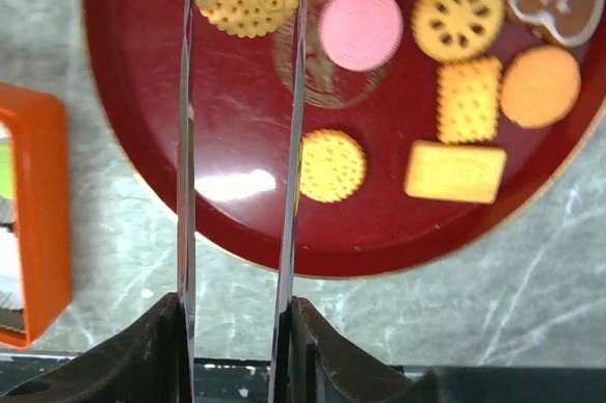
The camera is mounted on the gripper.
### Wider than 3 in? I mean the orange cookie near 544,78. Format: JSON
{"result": false}

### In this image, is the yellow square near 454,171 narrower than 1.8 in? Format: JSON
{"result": true}

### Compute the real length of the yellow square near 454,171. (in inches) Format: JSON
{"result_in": 2}

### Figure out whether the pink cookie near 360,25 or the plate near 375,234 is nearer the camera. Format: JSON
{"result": "pink cookie"}

